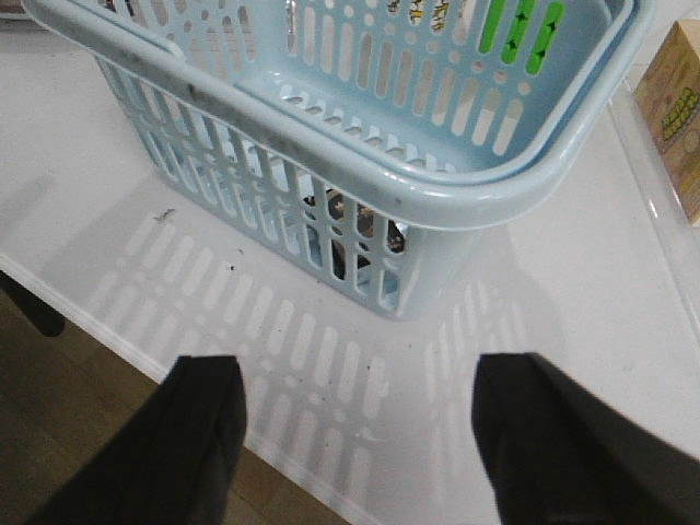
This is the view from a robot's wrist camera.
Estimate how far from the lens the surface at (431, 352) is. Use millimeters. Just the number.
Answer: 375
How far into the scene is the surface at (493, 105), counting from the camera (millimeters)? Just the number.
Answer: 427
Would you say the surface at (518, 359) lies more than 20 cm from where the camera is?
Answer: nope
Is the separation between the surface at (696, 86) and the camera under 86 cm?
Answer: yep
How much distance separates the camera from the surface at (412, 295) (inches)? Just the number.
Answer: 13.3
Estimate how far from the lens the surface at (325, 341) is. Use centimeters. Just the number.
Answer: 37.6
